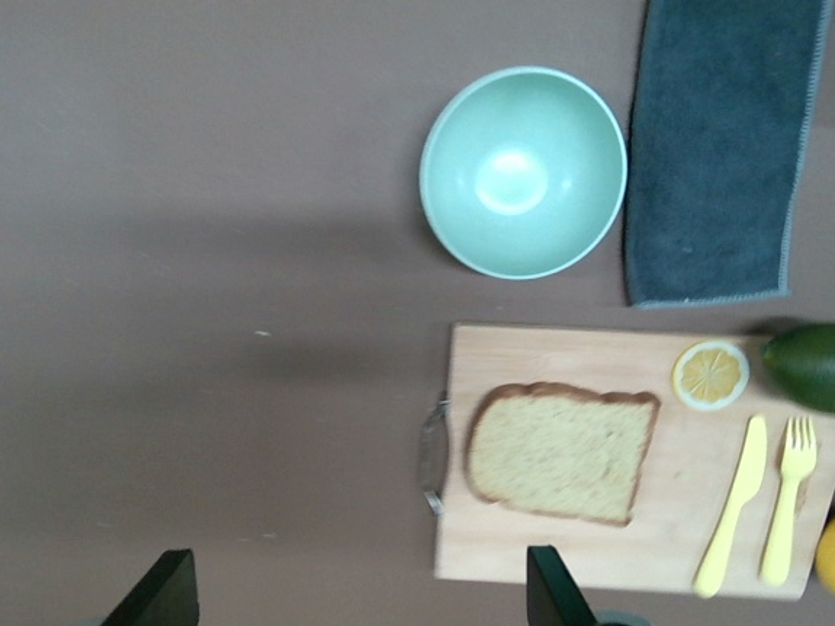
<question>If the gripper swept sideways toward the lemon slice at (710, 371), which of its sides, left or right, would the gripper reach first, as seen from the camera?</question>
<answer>left</answer>
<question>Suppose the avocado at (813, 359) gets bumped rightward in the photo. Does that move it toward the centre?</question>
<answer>no</answer>
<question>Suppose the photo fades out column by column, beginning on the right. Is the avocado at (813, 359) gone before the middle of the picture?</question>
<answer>yes</answer>
